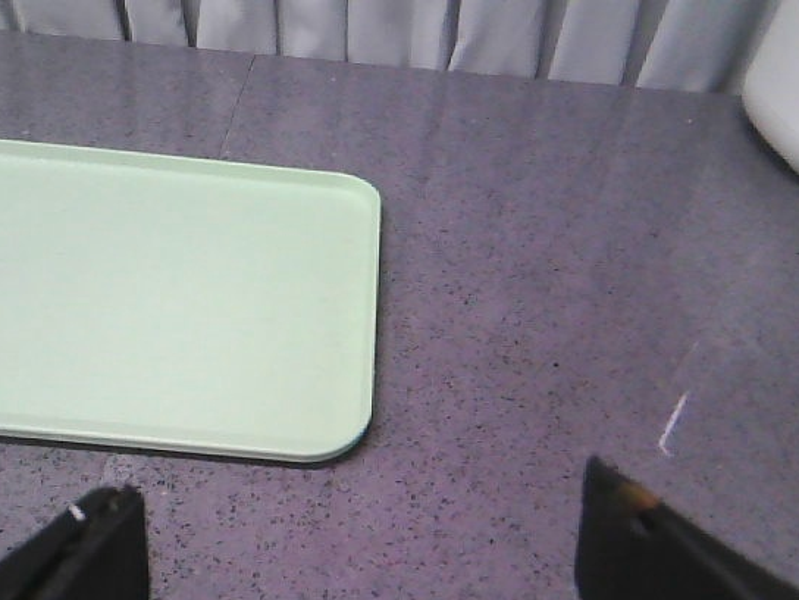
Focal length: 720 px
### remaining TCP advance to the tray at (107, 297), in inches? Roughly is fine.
about 12 inches

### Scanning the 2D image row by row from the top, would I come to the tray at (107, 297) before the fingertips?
yes

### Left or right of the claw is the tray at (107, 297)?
left

